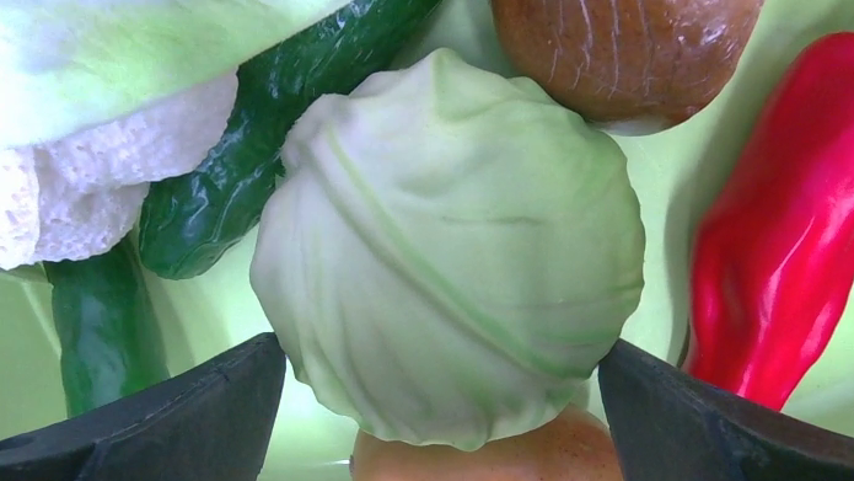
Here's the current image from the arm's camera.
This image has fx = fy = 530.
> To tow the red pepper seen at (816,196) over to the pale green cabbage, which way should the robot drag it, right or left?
Left.
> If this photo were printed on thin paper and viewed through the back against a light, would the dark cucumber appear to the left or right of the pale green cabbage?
Right.
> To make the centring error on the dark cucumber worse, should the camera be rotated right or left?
Right.
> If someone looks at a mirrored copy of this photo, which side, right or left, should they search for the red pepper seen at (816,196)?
Left.
